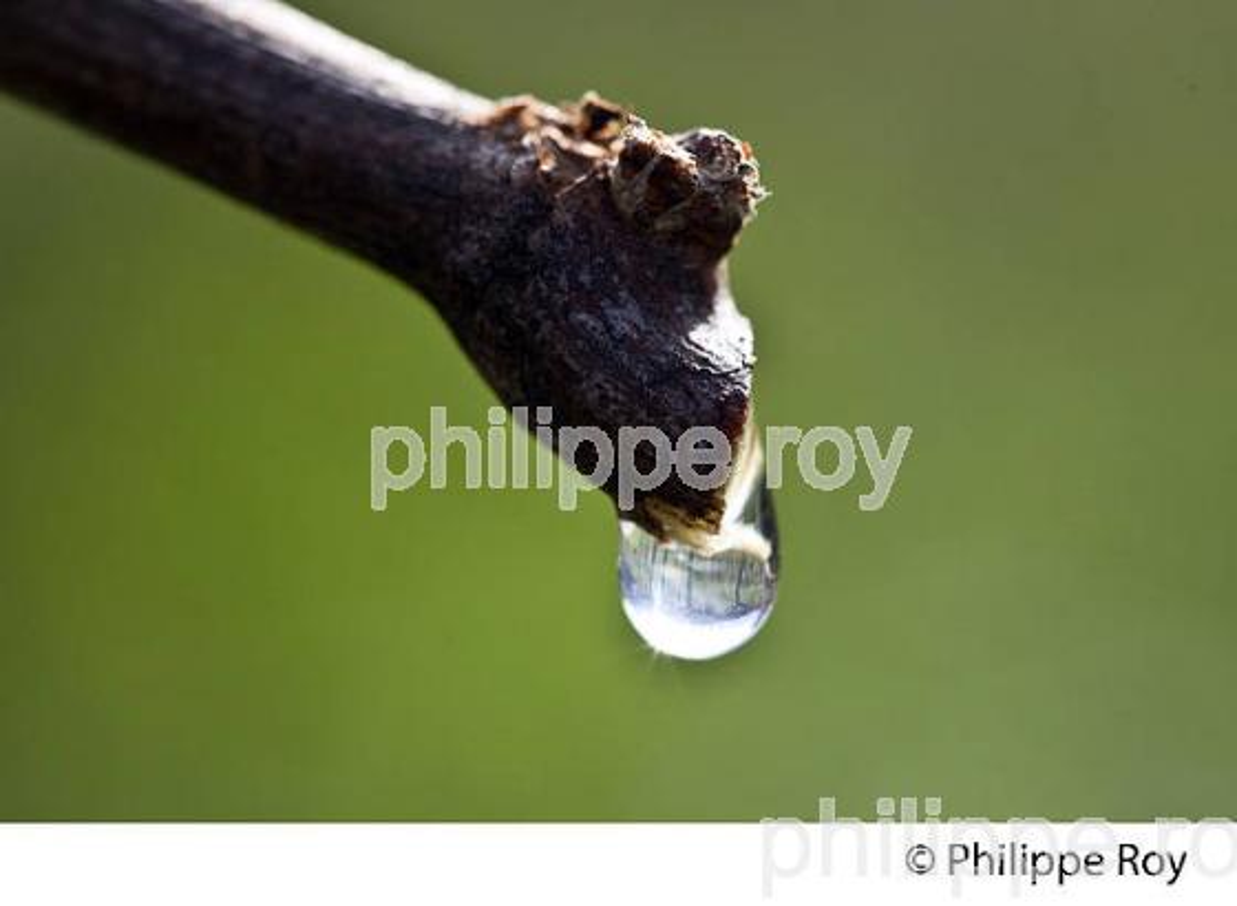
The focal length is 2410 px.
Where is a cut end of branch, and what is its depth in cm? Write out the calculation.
Pixel: (632, 286)
Endpoints: (593, 96), (685, 542)
Span in the image = sqrt((685 - 593)^2 + (542 - 96)^2) = 455 px
True span: about 1.1 cm
Distance from the camera = focal length * true span / span in the image = 2410 * 1.1 / 455 = 5.8 cm
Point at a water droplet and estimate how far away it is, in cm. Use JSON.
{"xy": [703, 582], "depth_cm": 6.9}
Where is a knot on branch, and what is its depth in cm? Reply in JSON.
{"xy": [641, 166], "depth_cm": 6.1}
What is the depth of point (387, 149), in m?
0.06
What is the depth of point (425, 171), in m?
0.06
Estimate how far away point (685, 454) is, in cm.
5.9
